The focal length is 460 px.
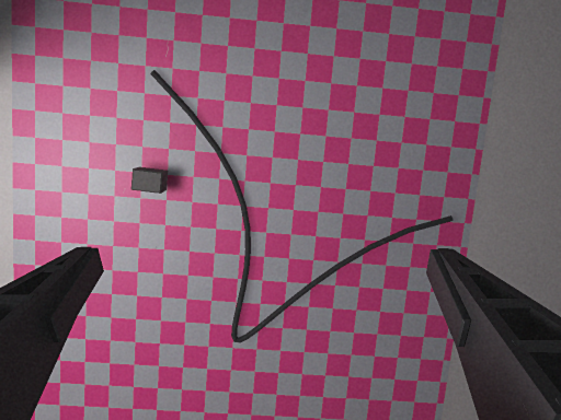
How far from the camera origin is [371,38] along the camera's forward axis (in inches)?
16.63

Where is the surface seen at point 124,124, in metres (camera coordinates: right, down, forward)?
(-0.145, -0.080, 0.425)

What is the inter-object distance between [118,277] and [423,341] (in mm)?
316

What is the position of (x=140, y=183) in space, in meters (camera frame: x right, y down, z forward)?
(-0.125, -0.024, 0.409)

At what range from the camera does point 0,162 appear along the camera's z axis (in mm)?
426

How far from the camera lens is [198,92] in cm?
42.3

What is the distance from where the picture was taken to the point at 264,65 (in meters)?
0.422

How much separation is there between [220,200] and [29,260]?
195 millimetres

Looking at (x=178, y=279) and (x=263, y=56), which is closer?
(x=263, y=56)

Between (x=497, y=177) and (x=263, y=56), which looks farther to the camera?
(x=497, y=177)

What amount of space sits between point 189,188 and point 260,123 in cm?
9.2

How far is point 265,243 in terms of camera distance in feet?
1.474

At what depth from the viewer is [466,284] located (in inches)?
4.65

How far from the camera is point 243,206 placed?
43.7cm

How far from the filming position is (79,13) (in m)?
0.407

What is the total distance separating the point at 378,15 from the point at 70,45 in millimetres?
281

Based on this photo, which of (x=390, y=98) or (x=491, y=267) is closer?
(x=390, y=98)
